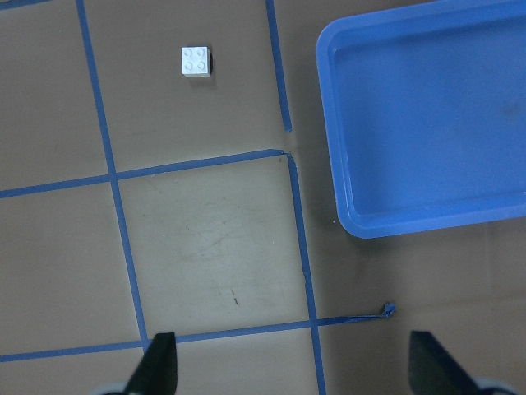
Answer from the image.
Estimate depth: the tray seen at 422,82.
47.8 cm
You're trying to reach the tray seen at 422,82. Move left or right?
right
